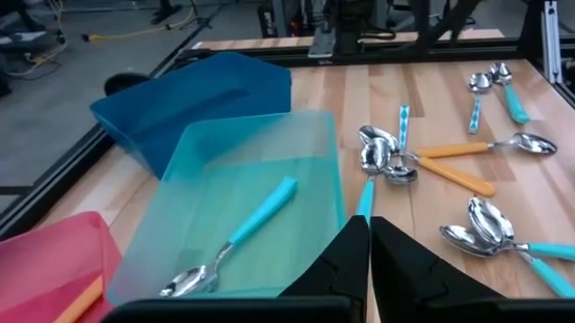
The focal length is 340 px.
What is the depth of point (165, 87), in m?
0.57
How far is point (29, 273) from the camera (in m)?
0.31
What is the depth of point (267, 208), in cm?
38.2
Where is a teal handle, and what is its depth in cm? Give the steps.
Location: (281, 195)
Opposite edges: (234, 244), (295, 179)
Size in pixels = √((295 − 234)² + (244 − 179)²) = 89 px
True size ≈ 10.6 cm
Distance from the camera = focal length × true size / size in pixels = 340 × 10.6 / 89 = 40.5 cm
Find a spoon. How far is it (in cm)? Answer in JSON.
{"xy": [198, 279], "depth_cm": 31.3}
